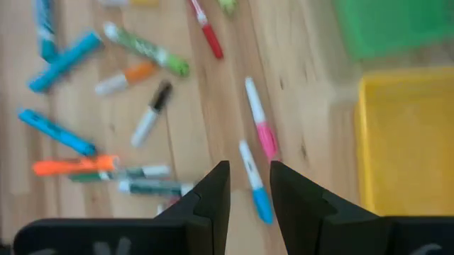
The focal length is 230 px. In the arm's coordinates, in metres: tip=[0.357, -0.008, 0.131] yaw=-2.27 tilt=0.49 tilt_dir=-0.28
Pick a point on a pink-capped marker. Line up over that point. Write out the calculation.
Pink-capped marker: pixel (258, 116)
Where the gripper would land: (265, 157)
Offset right in the image ≈ -0.007 m
Offset up in the image ≈ 0.044 m
Image right, in the arm's axes = (cos(yaw), sin(yaw)) = (cos(-2.27), sin(-2.27)) = (-0.644, -0.765)
Image up, in the arm's axes = (-sin(yaw), cos(yaw)) = (0.765, -0.644)
Move = offset right × image right + offset up × image up = -0.007 × (-0.644, -0.765) + 0.044 × (0.765, -0.644) = (0.038, -0.023) m
New position = tip + move = (0.357, -0.008) + (0.038, -0.023) = (0.395, -0.031) m
Distance to move = √(0.038² + (-0.023)²) = 0.044 m
Lined up to begin with (within 0.02 m)? 0.044 ≥ 0.02, so no
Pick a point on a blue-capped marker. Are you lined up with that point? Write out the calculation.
Blue-capped marker: pixel (253, 182)
Where the gripper would land: (265, 157)
Offset right in the image ≈ -0.013 m
Offset up in the image ≈ -0.025 m
Image right, in the arm's axes = (cos(yaw), sin(yaw)) = (cos(-2.27), sin(-2.27)) = (-0.644, -0.765)
Image up, in the arm's axes = (-sin(yaw), cos(yaw)) = (0.765, -0.644)
Move = offset right × image right + offset up × image up = -0.013 × (-0.644, -0.765) + (-0.025) × (0.765, -0.644) = (-0.011, 0.026) m
New position = tip + move = (0.357, -0.008) + (-0.011, 0.026) = (0.346, 0.018) m
Distance to move = √((-0.011)² + 0.026²) = 0.028 m
Lined up (within 0.02 m)? 0.028 ≥ 0.02, so no
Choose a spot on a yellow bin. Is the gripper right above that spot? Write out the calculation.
Yellow bin: pixel (404, 134)
Where the gripper would land: (265, 157)
Offset right in the image ≈ 0.132 m
Offset up in the image ≈ 0.023 m
Image right, in the arm's axes = (cos(yaw), sin(yaw)) = (cos(-2.27), sin(-2.27)) = (-0.644, -0.765)
Image up, in the arm's axes = (-sin(yaw), cos(yaw)) = (0.765, -0.644)
Move = offset right × image right + offset up × image up = 0.132 × (-0.644, -0.765) + 0.023 × (0.765, -0.644) = (-0.067, -0.116) m
New position = tip + move = (0.357, -0.008) + (-0.067, -0.116) = (0.290, -0.124) m
Distance to move = √((-0.067)² + (-0.116)²) = 0.134 m
Lined up (within 0.02 m)? 0.134 ≥ 0.02, so no
